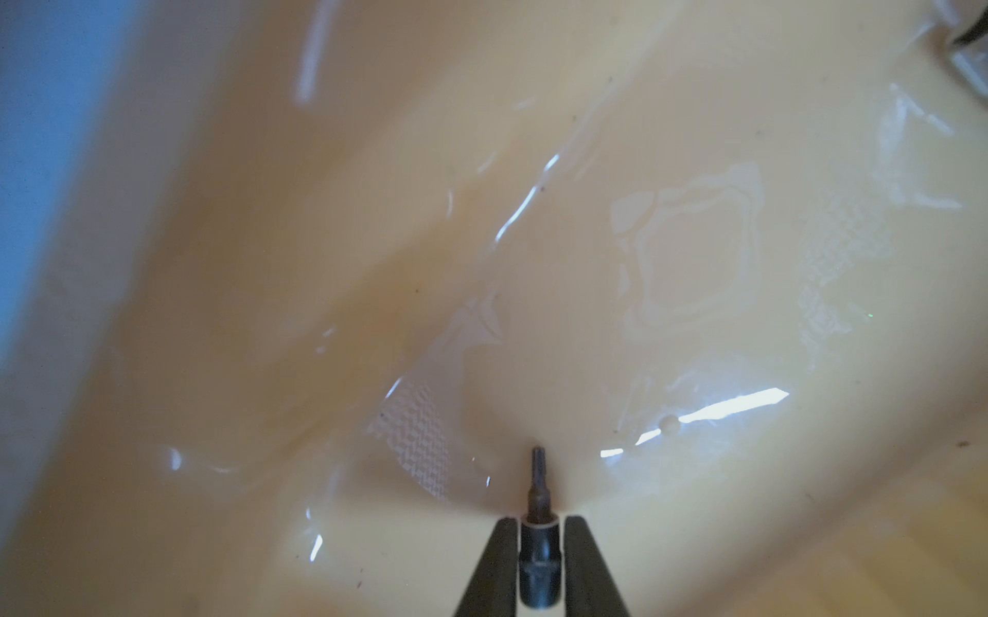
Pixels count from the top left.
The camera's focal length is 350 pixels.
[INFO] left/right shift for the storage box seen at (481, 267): Left 7 mm
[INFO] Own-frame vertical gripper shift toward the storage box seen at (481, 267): Up
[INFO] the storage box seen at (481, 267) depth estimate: 82 mm
